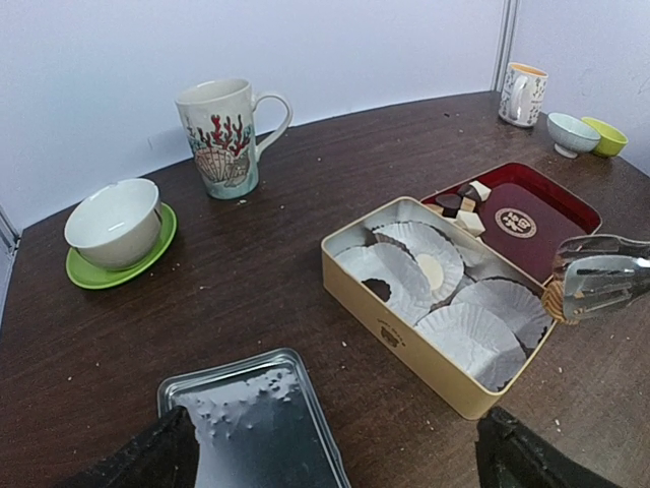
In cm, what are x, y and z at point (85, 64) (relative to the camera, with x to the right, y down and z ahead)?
(-36.4, -27.9, 35.6)

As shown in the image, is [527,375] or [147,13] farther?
[147,13]

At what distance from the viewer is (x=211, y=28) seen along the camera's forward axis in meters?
0.428

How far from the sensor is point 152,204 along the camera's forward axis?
0.309 meters

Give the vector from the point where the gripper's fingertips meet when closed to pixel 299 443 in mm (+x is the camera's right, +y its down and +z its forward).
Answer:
(-26, 80, 123)

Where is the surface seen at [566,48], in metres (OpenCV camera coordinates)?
(0.566, -0.504, 0.596)

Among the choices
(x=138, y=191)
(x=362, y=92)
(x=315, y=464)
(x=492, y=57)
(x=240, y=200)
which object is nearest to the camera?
(x=315, y=464)

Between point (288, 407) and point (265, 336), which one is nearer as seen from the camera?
point (288, 407)

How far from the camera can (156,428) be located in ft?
0.246

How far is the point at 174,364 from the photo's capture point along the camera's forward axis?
0.261 m

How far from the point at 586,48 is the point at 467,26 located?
0.976 feet

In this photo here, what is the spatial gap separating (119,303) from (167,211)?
13.0cm

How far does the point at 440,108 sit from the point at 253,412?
66.9 centimetres

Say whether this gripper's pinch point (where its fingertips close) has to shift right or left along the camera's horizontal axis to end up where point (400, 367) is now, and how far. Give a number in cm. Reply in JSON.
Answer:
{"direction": "right", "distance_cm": 5.2}

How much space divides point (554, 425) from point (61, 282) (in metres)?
0.534

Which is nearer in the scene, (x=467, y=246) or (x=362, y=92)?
(x=467, y=246)

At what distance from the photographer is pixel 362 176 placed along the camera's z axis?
1.504 feet

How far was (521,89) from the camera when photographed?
0.533 meters

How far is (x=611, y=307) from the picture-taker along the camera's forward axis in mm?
177

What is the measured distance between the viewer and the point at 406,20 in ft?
1.898

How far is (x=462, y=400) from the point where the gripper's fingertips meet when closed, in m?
0.160

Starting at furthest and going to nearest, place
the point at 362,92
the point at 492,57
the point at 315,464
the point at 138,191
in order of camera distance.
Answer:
the point at 492,57, the point at 362,92, the point at 138,191, the point at 315,464

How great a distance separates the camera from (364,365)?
262 millimetres

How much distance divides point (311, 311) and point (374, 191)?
0.652ft

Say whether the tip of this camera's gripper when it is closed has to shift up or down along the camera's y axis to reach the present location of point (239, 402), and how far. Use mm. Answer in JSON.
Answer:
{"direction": "down", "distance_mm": 59}

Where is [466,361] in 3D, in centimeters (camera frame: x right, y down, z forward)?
(10.7, 8.6, 25.5)

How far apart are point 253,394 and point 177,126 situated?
0.455 m
